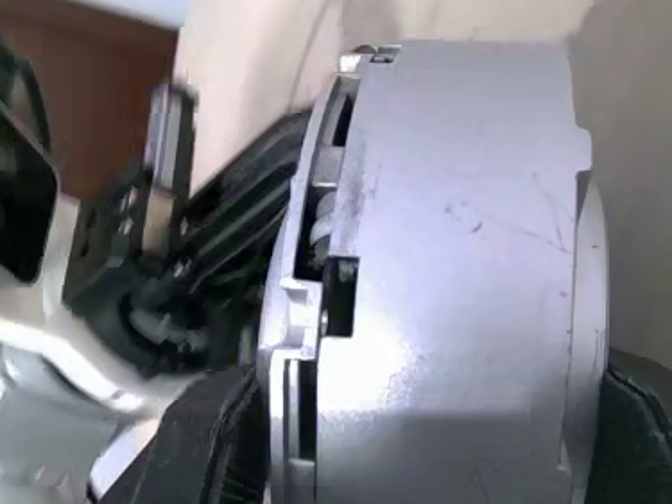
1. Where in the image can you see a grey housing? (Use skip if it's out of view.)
(438, 350)
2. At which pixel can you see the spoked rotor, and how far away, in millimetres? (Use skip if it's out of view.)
skip
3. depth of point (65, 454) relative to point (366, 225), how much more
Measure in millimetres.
approx. 145 millimeters
